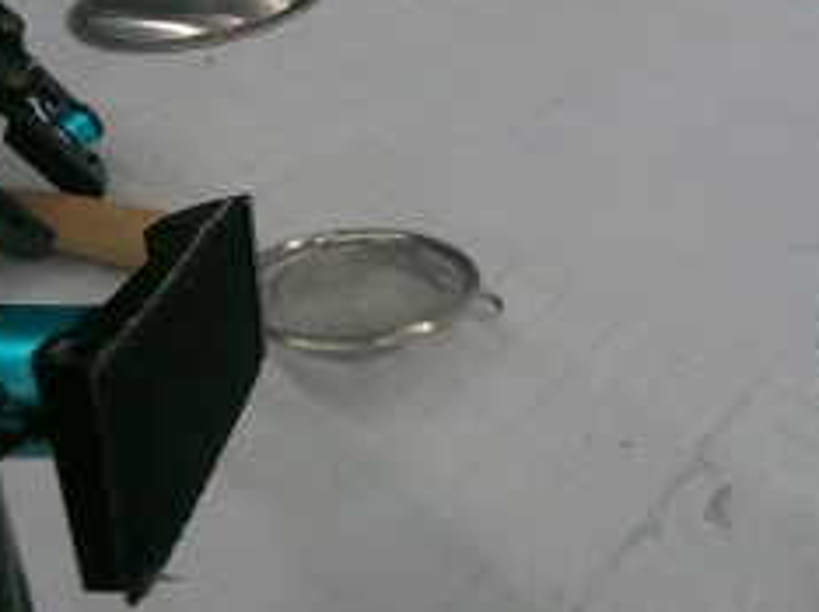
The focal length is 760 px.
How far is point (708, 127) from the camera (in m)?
0.296
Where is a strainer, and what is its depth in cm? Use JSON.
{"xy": [365, 288], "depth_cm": 23.0}
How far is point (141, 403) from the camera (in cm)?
6.8
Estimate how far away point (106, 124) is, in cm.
33.0
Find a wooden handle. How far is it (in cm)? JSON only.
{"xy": [96, 225], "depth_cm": 24.3}
